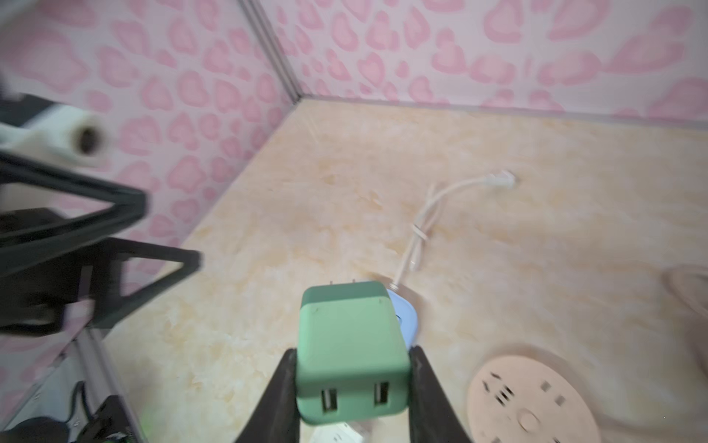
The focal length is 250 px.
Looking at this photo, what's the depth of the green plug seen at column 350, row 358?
approximately 81 mm
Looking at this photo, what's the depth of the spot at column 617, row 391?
approximately 228 mm
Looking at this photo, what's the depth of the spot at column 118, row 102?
approximately 483 mm
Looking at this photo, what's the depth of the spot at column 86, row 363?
approximately 466 mm
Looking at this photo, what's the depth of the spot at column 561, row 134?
approximately 377 mm
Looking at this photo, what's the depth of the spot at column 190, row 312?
approximately 451 mm
